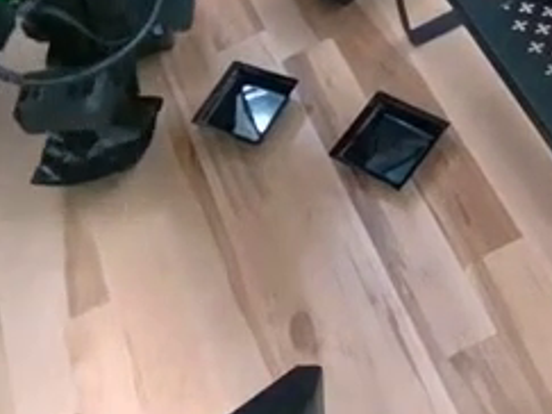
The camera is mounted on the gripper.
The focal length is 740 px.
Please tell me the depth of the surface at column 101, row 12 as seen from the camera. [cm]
The camera is 48.2 cm from the surface at column 101, row 12.

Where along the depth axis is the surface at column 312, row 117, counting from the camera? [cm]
Approximately 55.8 cm.

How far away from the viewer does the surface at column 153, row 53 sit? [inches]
That's 25.5 in.

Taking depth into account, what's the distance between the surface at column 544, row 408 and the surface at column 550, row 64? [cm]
Estimated: 19.4 cm.

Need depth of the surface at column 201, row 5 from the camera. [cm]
Roughly 65.7 cm from the viewpoint.

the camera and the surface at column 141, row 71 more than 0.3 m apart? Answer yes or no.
Yes.

